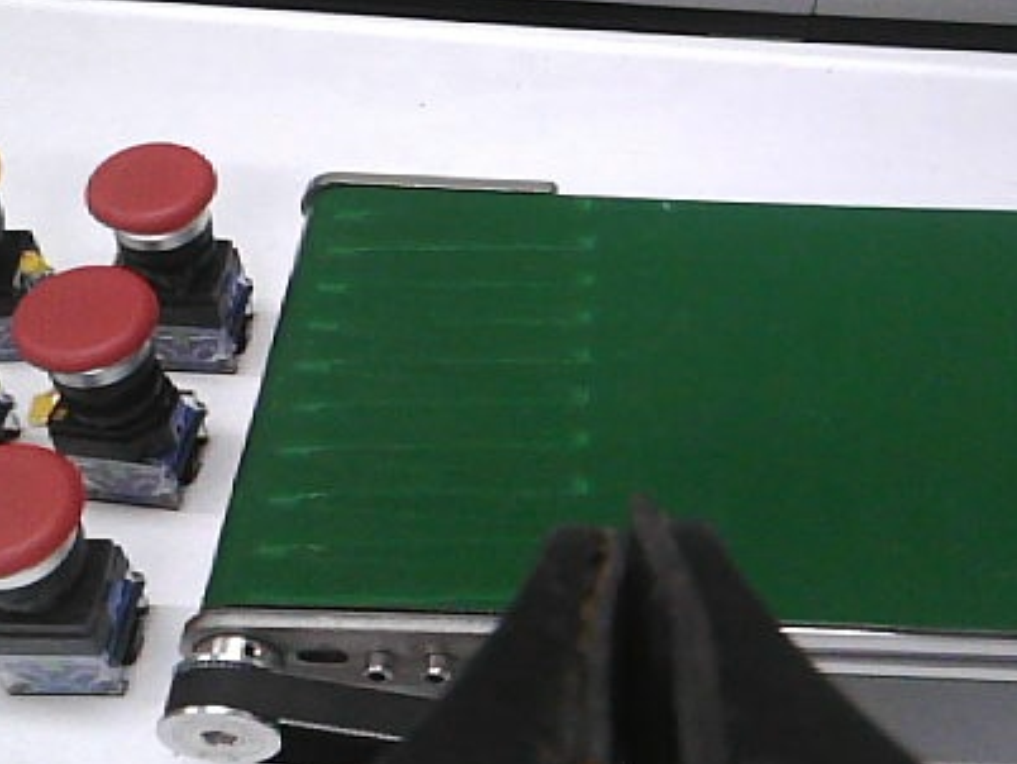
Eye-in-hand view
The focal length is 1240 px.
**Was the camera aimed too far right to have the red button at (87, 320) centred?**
yes

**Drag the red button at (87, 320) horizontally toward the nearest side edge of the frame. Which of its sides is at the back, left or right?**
right

